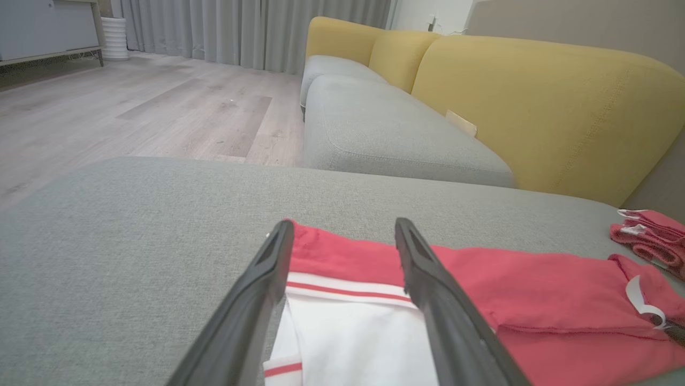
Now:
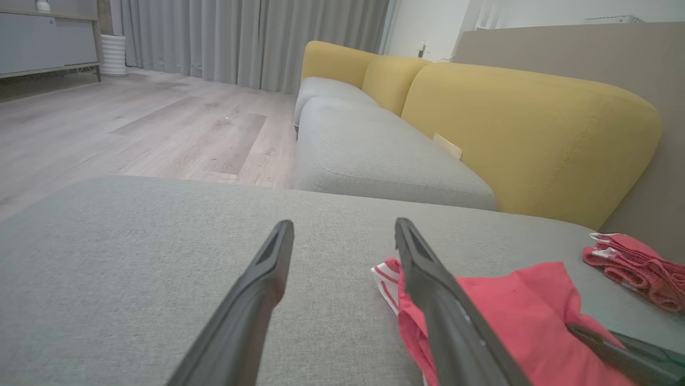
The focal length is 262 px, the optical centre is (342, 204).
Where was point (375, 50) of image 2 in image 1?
[382, 25]
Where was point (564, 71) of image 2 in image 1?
[586, 41]
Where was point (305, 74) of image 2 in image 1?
[310, 52]
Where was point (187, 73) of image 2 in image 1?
[189, 55]
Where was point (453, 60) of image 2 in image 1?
[465, 32]
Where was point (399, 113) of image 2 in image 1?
[409, 90]
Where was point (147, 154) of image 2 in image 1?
[155, 138]
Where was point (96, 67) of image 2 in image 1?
[98, 52]
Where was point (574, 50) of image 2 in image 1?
[597, 18]
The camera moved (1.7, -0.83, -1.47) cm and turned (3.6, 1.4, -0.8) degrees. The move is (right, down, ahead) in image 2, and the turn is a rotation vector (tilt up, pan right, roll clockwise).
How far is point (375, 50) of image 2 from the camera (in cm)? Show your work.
Same point in image 1: (382, 25)
Lens distortion: small
Corrected for the turn = (382, 25) rotated by (-3.6, -1.4, 0.8) degrees = (376, 49)
Shift in x = 376 - 375 = 1 px, too small to triangulate
Depth by eye: about 341.9 cm
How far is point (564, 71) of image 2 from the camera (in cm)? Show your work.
Same point in image 1: (586, 41)
Lens distortion: too large to triangulate
Depth by eye: about 94.1 cm
